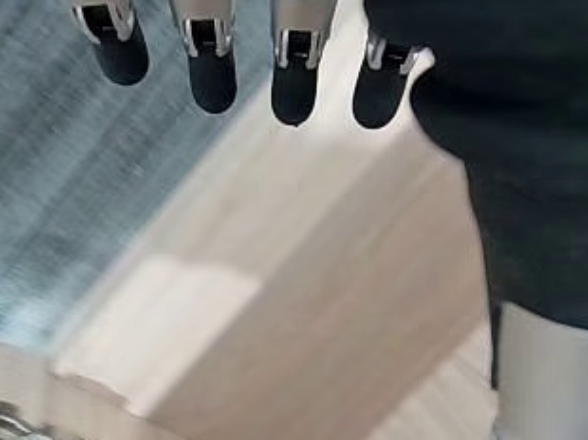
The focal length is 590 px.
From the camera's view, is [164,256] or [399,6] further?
[164,256]

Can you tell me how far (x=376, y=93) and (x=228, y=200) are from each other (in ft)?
0.964

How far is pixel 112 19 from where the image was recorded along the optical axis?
15.6cm

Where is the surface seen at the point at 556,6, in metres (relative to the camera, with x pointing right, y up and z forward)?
(0.020, 0.016, 0.049)

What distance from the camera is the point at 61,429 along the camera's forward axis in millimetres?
429

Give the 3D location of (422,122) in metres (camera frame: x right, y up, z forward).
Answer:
(0.014, 0.010, 0.066)

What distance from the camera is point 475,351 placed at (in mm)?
590

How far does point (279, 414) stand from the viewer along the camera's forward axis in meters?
0.553

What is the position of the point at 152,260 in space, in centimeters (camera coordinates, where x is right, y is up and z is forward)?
(-11.4, -3.3, 46.4)

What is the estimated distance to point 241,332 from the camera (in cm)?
50.2

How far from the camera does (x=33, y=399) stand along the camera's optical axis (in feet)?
1.447

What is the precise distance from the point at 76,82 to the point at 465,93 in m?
0.469

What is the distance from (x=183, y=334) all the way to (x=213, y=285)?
52mm

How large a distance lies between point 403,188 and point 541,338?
427 millimetres

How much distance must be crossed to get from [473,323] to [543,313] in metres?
0.542

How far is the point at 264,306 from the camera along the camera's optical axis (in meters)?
0.497

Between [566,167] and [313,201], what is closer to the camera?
[566,167]

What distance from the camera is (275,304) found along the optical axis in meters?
0.500

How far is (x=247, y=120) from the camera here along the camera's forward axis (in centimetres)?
47.4

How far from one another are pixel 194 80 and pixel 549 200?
0.146 meters
